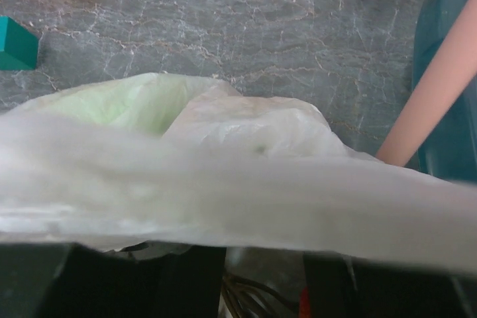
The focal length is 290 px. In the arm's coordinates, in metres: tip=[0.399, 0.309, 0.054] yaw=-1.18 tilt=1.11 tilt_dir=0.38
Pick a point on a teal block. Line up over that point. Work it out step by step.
Teal block: pixel (10, 41)
Spot straight below the gripper: (263, 199)
Error right in the picture ≈ -0.165 m
Error up in the picture ≈ 0.099 m
Picture right, in the arm's axes = (cos(yaw), sin(yaw)) = (cos(-1.18), sin(-1.18)) = (0.381, -0.925)
Picture up, in the arm's axes = (-sin(yaw), cos(yaw)) = (0.925, 0.381)
Move = error right * picture right + error up * picture up = -0.165 * (0.381, -0.925) + 0.099 * (0.925, 0.381) = (0.029, 0.190) m
New position = tip + move = (0.399, 0.309) + (0.029, 0.190) = (0.428, 0.499) m
Length of the move = sqrt(0.029^2 + 0.190^2) = 0.192 m
Lined up before moving (within 0.02 m)? 0.192 >= 0.02, so no
